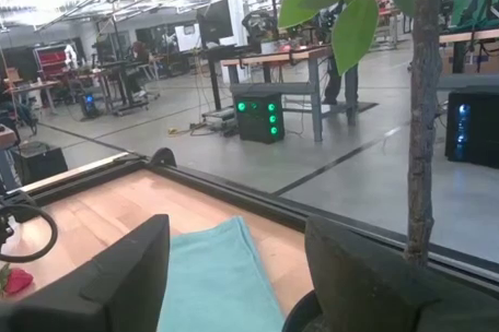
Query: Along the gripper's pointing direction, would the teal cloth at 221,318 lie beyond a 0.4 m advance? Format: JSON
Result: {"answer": false}
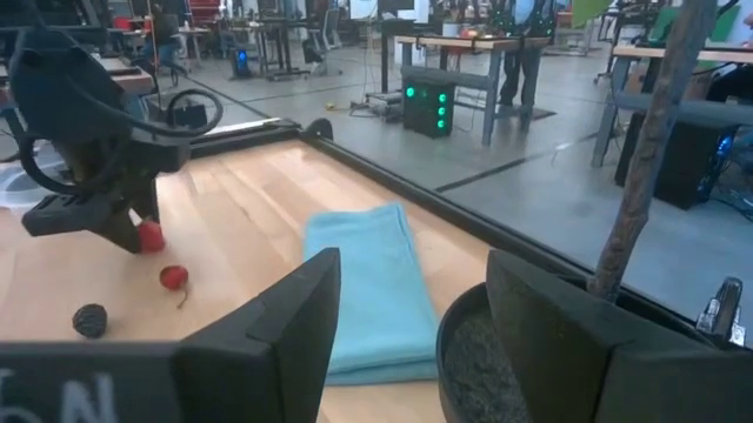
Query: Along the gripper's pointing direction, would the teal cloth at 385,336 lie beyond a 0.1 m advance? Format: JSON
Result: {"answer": true}
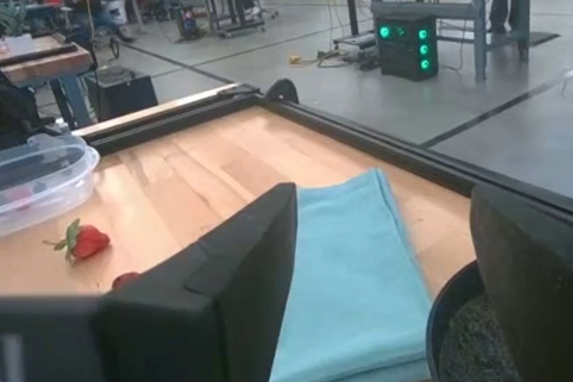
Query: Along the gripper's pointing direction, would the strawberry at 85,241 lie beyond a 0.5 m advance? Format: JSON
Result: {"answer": false}
